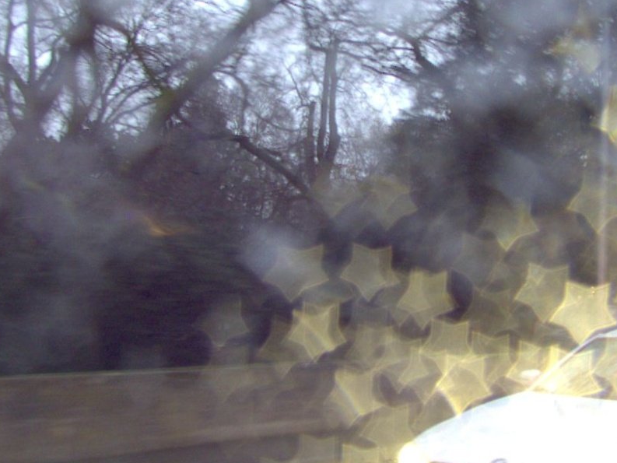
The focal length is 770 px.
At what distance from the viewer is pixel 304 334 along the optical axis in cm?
1026

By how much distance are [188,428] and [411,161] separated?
6.22 metres

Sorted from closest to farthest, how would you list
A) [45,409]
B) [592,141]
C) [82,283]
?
[45,409] → [82,283] → [592,141]

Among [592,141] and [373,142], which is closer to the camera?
[373,142]

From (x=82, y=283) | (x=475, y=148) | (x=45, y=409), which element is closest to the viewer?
(x=45, y=409)

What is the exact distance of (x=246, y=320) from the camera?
31.3 feet

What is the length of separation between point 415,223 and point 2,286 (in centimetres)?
620

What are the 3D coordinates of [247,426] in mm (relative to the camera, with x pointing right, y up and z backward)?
(-641, -1987, -8059)

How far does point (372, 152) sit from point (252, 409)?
19.3ft

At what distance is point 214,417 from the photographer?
25.6 feet

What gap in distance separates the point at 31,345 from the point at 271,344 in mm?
2905

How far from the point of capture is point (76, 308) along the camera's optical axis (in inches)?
351

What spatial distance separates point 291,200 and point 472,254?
10520 mm

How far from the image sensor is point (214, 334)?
30.6 feet

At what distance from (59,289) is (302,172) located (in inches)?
669

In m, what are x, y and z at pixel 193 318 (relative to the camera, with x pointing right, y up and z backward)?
(-1.37, -1.01, -9.15)

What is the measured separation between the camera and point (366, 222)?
12.0 metres

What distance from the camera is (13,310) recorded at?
9281 millimetres

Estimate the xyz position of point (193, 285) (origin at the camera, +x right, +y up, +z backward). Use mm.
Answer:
(-1360, -617, -9128)

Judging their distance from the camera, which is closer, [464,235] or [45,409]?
[45,409]

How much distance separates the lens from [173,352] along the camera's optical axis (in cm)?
907

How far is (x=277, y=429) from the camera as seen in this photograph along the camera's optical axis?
8.32 m

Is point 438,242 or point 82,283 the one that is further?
point 438,242
